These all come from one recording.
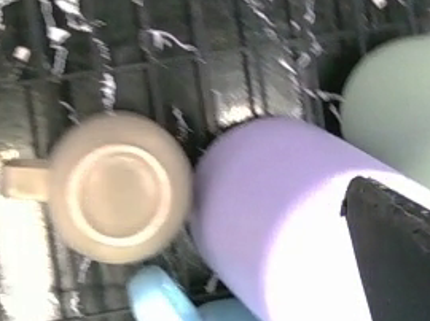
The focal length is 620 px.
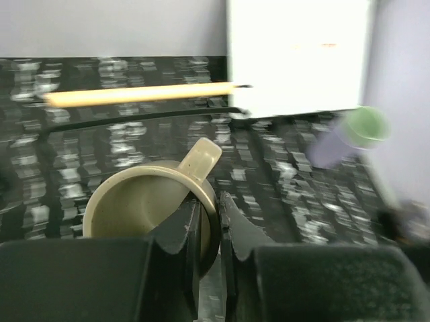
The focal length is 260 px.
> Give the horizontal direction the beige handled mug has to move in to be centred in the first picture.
right
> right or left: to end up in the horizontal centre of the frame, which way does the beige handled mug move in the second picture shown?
right
